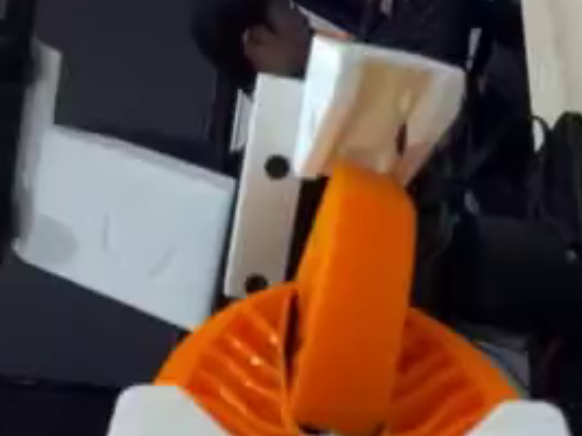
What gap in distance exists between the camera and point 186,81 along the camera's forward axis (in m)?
2.742

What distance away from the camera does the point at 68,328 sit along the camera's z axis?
8.674ft

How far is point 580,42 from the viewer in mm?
508

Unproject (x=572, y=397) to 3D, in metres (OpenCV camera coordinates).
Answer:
(0.152, 0.097, 0.420)

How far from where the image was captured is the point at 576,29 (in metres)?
0.519

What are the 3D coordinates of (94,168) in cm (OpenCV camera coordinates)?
(-7.6, -1.9, 31.4)

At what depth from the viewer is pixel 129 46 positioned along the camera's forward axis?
274.5 centimetres

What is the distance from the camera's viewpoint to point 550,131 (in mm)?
512

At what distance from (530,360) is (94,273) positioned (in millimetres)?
284

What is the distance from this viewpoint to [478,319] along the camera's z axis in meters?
0.437

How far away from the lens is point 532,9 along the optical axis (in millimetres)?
610

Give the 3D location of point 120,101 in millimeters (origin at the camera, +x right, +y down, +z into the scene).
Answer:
(-571, -391, 2743)

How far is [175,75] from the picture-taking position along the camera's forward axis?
274.3cm

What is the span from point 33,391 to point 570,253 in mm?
1921
